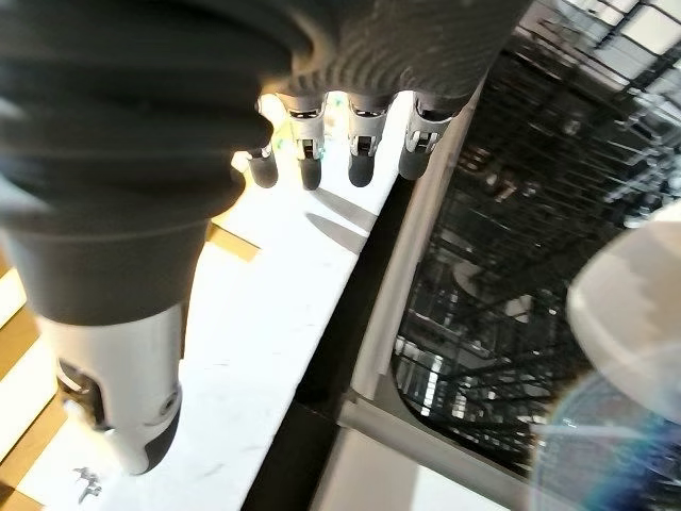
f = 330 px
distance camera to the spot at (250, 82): 53 millimeters.
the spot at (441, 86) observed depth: 81 millimeters.
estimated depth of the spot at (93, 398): 67 millimeters.
